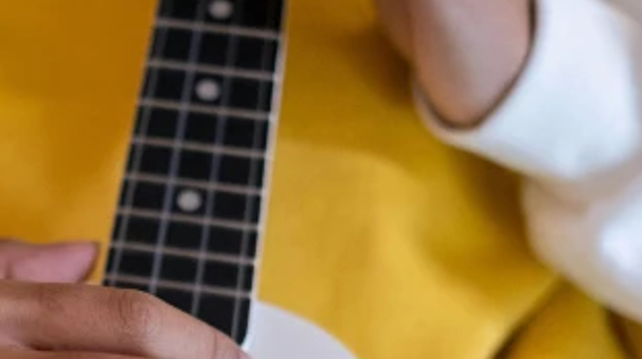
Query: The fret wire at column 180, row 285 — real length? (in cm) Just the number.
Result: 4.6
Query: Checking: how far is the fret wire at column 180, row 285 from my camera right now? (in cm) Just the number.
Result: 48.5
